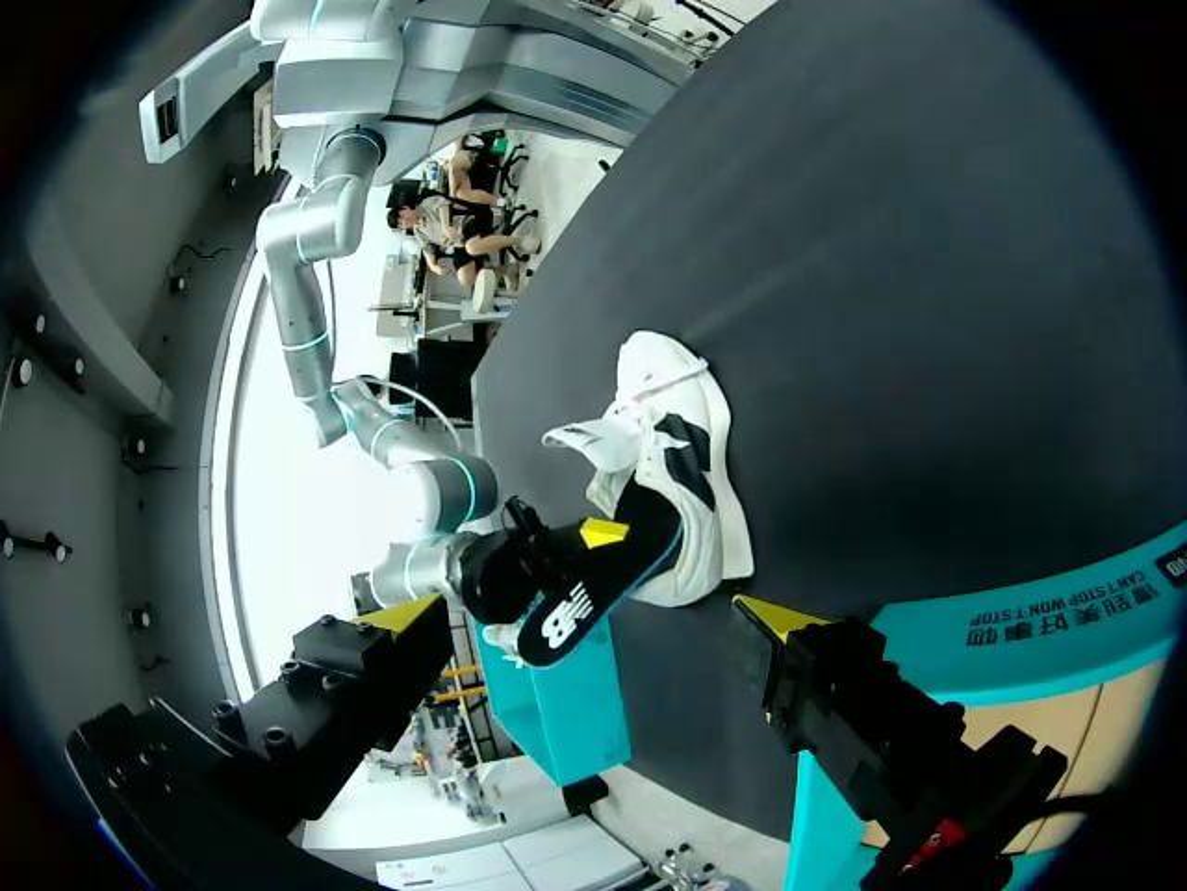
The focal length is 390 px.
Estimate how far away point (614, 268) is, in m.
0.524
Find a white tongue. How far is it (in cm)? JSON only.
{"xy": [607, 440], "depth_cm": 33.0}
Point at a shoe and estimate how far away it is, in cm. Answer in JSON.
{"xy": [661, 435], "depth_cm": 35.8}
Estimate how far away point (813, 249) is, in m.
0.266
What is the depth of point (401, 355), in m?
1.946
